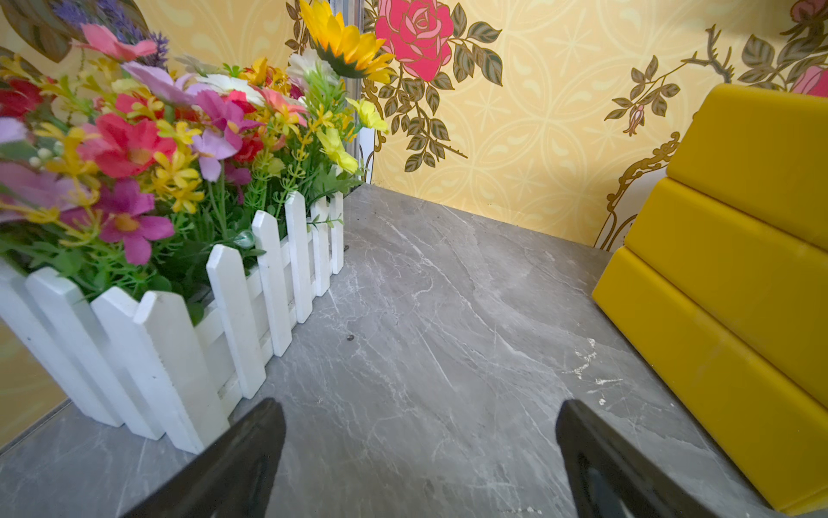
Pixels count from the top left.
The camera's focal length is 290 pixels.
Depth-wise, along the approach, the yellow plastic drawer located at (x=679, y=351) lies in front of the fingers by 12.8cm.
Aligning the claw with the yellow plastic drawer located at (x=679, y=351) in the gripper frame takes 23.3cm to the right and 10.1cm down.
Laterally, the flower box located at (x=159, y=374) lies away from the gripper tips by 12.0cm to the left.
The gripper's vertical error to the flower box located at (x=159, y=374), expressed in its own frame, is 2.1cm down.
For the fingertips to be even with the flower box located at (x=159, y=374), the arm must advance 3.4cm.
